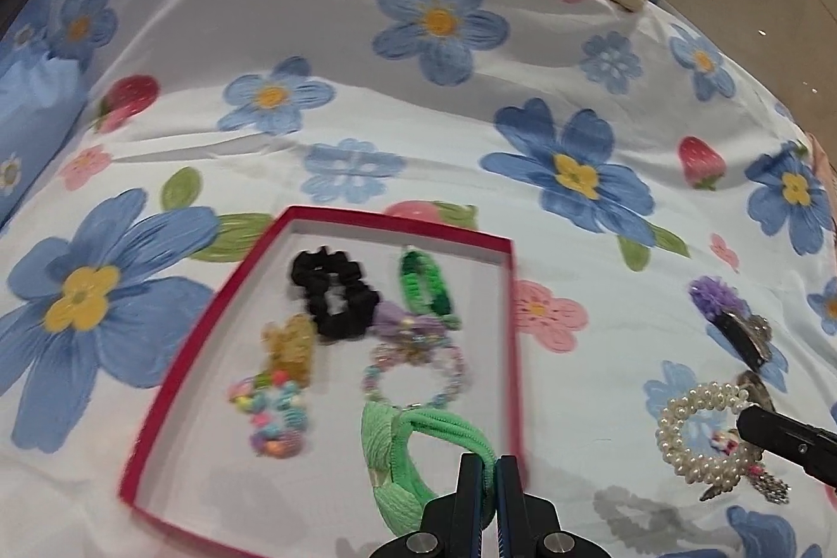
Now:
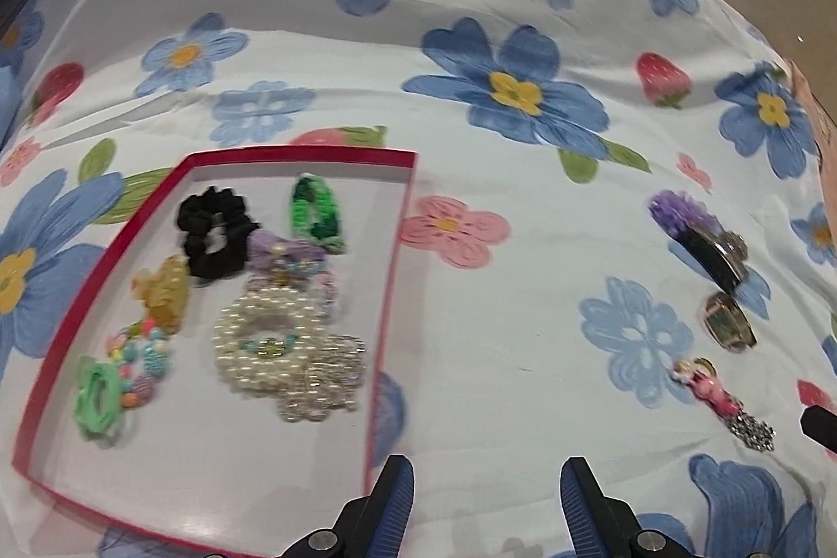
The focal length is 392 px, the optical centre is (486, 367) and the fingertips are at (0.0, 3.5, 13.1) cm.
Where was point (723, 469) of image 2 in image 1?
[750, 517]
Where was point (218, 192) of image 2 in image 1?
[330, 254]
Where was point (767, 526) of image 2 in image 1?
out of view
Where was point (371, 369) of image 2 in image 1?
[500, 437]
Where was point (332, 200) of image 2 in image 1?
[441, 277]
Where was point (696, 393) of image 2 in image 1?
[730, 457]
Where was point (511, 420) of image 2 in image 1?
[602, 480]
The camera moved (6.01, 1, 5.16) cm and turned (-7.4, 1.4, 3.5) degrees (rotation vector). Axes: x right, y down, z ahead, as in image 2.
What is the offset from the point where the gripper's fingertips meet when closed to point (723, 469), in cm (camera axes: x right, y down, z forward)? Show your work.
Same point in image 1: (750, 517)
Lens distortion: too large to triangulate
Estimated depth ≈ 20.9 cm
Right of the camera ≈ 15.0 cm
Down from the camera ≈ 6.5 cm
From the fingertips = (right, down, depth) - fingertips = (15.0, 6.5, 20.9) - (0.0, 3.5, 13.1) = (15.0, 3.0, 7.8) cm
Between the fingers? no
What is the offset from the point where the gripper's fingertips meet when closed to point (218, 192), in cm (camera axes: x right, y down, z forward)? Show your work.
Same point in image 1: (330, 254)
Lens distortion: too large to triangulate
Estimated depth ≈ 21.3 cm
Right of the camera ≈ -19.4 cm
Down from the camera ≈ -12.6 cm
From the fingertips = (right, down, depth) - fingertips = (-19.4, -12.6, 21.3) - (0.0, 3.5, 13.1) = (-19.4, -16.1, 8.2) cm
Between the fingers? no
